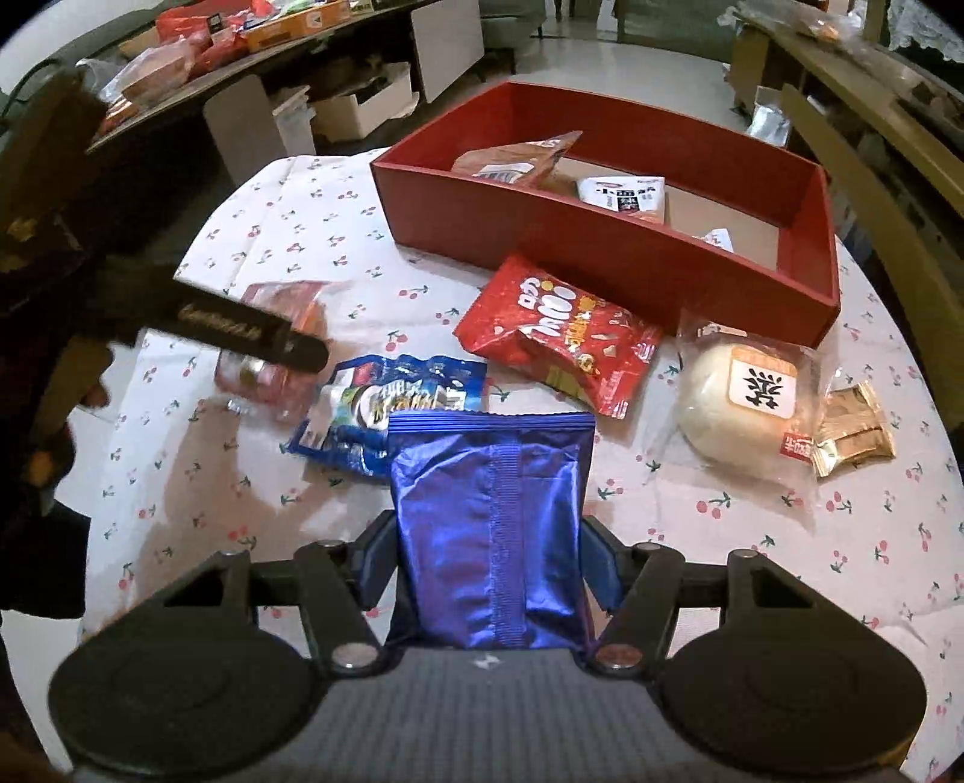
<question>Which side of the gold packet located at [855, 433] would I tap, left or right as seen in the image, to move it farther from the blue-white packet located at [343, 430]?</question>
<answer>Left</answer>
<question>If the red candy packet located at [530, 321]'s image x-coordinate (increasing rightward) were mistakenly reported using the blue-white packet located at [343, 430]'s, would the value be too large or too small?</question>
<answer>Too small</answer>
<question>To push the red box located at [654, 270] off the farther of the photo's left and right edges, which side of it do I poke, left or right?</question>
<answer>Right</answer>
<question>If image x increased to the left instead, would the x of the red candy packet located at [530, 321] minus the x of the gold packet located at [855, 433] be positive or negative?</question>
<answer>Positive</answer>
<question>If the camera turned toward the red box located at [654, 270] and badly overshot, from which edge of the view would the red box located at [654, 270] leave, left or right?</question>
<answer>Left</answer>
